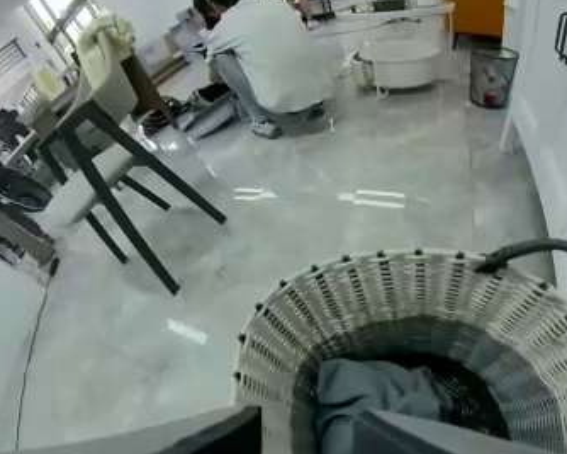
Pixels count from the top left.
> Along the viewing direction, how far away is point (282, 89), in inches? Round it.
approx. 45 inches
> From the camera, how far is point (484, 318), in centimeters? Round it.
approx. 25 centimeters
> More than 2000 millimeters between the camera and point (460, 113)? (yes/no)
no
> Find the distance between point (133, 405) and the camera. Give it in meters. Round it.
approx. 0.68 meters
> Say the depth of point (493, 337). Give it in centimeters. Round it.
approx. 25 centimeters
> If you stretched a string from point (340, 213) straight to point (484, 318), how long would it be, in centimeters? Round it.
approx. 69 centimeters
